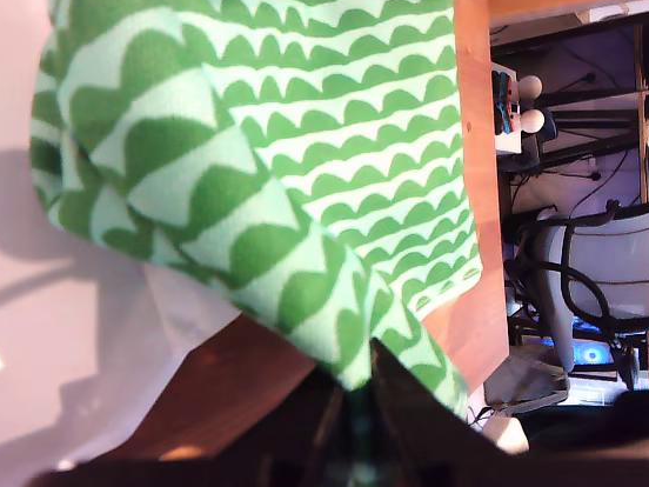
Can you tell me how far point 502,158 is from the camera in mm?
2559

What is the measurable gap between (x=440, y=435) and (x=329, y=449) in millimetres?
20

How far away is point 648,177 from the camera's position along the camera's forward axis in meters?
2.83

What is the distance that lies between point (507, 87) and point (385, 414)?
74.48 inches

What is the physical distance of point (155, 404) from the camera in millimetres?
175

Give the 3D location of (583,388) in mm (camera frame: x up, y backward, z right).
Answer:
(-807, -2935, 1441)

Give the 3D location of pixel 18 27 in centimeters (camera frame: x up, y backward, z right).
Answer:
(5.6, -14.1, -7.9)

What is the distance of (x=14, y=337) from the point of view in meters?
0.14

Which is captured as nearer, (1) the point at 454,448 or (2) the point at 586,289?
(1) the point at 454,448

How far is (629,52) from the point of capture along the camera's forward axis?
9.432ft

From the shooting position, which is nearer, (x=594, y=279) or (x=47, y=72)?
(x=47, y=72)

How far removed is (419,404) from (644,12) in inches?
43.94

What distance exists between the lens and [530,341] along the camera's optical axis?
2988 millimetres

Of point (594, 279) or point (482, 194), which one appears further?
point (594, 279)

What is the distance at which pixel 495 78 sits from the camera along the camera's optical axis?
5.819 ft

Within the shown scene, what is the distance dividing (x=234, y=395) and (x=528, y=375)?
3100 mm

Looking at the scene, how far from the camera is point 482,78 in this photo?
1.537 feet
